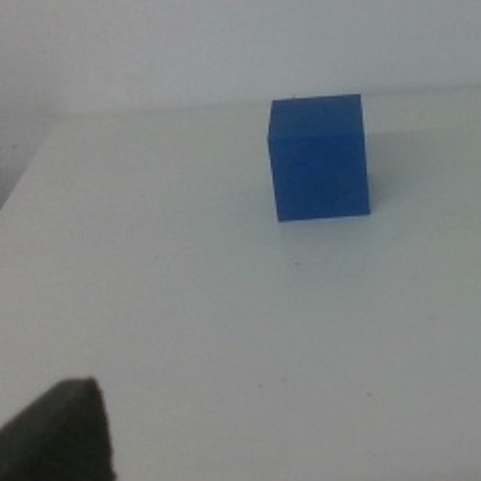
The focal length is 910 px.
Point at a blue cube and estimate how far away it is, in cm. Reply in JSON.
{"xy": [319, 157], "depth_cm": 47.2}
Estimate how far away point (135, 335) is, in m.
0.414
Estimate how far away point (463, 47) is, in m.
0.625
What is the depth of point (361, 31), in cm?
61.7
